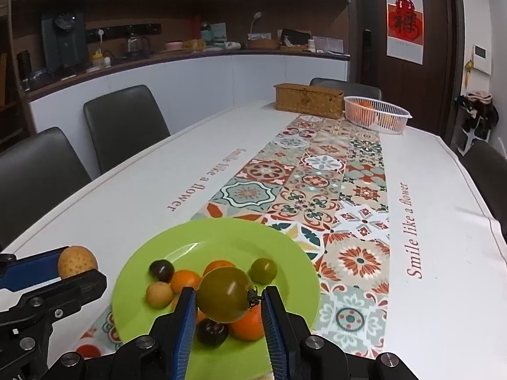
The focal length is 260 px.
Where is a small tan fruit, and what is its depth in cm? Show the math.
Position in the image: (159, 295)
Opposite edges: (159, 281), (159, 309)
Span in pixels = 309 - 281 = 28 px
True span: about 2.8 cm
Distance from the camera = focal length * true span / span in pixels = 260 * 2.8 / 28 = 26.0 cm
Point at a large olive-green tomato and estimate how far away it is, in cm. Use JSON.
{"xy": [221, 304], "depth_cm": 11.2}
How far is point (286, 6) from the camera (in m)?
1.458
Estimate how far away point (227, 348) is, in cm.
21.4
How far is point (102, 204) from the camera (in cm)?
44.0
